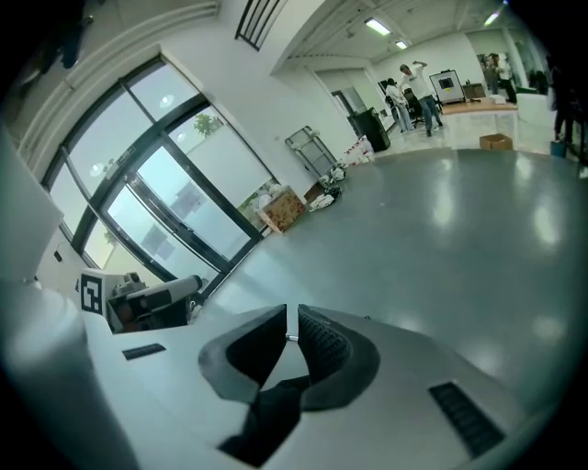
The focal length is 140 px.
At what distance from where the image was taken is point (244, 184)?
2181mm

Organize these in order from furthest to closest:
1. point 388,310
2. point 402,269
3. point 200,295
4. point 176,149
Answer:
point 200,295, point 176,149, point 402,269, point 388,310

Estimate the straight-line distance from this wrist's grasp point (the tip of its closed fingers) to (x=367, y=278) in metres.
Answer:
0.909

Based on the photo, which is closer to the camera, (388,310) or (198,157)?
(388,310)

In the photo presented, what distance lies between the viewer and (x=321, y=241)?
1.422 metres

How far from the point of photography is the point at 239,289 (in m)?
1.717

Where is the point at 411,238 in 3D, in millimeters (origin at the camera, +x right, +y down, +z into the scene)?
(829, -3, 803)

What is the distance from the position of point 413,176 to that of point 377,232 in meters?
0.907

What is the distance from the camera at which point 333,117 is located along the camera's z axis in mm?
2420

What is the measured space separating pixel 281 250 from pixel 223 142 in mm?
1974

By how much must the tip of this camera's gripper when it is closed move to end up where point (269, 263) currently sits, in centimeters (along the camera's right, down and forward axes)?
(-28.1, 26.7, 161.5)

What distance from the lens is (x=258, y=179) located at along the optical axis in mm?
2277

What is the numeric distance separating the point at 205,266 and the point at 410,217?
8.958ft

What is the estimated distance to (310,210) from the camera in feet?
6.876

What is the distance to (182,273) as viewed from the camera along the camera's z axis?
189.7 centimetres

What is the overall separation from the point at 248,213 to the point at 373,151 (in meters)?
3.223

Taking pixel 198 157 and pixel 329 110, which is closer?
pixel 198 157

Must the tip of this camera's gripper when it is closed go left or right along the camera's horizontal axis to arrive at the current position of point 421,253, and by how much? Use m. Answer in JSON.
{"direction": "right", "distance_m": 0.813}

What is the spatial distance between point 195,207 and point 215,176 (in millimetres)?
571

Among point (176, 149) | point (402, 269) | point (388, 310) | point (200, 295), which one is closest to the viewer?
point (388, 310)

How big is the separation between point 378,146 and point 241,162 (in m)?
3.208

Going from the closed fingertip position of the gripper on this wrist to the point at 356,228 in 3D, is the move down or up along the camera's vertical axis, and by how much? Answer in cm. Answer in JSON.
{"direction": "up", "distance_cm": 15.1}

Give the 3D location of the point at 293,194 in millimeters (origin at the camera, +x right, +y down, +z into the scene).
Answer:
(15, -697, 2123)

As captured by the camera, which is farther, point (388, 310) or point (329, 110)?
point (329, 110)

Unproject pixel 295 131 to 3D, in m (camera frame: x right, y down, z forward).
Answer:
(0.050, -1.881, 2.098)

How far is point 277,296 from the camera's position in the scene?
48.10 inches

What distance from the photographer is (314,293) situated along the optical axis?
101.2cm
